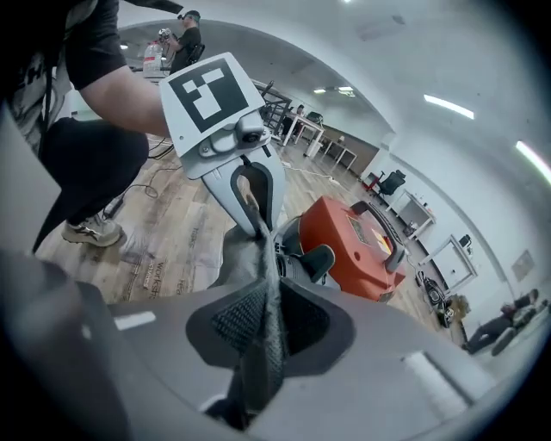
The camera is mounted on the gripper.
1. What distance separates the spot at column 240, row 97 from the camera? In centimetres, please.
9.8 cm
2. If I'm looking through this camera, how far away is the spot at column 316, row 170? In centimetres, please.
225.8 cm
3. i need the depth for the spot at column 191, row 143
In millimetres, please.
101 mm
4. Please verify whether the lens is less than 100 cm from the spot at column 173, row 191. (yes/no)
Yes
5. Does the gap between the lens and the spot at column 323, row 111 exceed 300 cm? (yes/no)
Yes
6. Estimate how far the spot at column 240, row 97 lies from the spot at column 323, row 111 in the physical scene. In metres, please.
7.256 m
